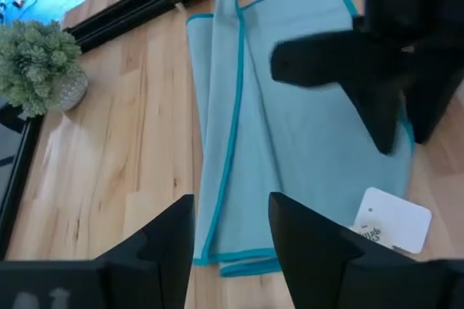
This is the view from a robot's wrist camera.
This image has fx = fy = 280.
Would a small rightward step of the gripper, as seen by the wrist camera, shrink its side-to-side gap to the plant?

no

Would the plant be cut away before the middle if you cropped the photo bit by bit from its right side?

no

